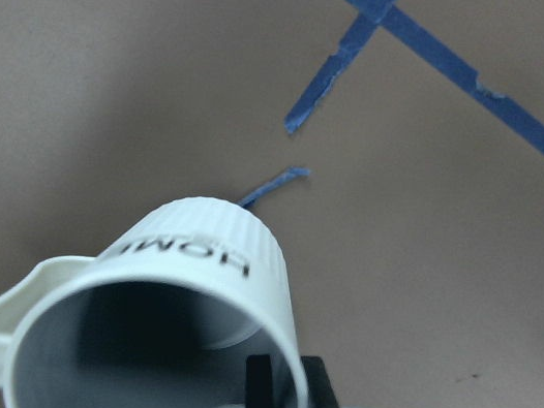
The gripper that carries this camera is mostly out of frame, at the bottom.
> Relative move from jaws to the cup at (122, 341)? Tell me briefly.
About 6 centimetres left, 0 centimetres up and 4 centimetres forward.
